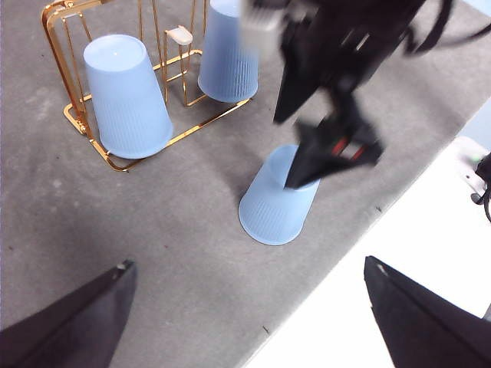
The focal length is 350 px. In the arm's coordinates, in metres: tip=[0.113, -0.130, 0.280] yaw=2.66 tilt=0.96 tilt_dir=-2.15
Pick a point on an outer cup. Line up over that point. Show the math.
Outer cup: at (133, 122)
Spot straight below the gripper: (216, 366)
Gap right in the picture ≈ -0.101 m
Gap up in the picture ≈ 0.206 m
Picture right, in the arm's axes = (cos(yaw), sin(yaw)) = (cos(2.66), sin(2.66)) = (-0.886, 0.463)
Picture up, in the arm's axes = (-sin(yaw), cos(yaw)) = (-0.463, -0.886)
Move = gap right × picture right + gap up × picture up = -0.101 × (-0.886, 0.463) + 0.206 × (-0.463, -0.886) = (-0.006, -0.229) m
Target = tip + move = (0.113, -0.130) + (-0.006, -0.229) = (0.107, -0.359) m
Distance to move = √((-0.006)² + (-0.229)²) = 0.229 m
Lined up before moving (within 0.02 m)? 0.229 ≥ 0.02, so no
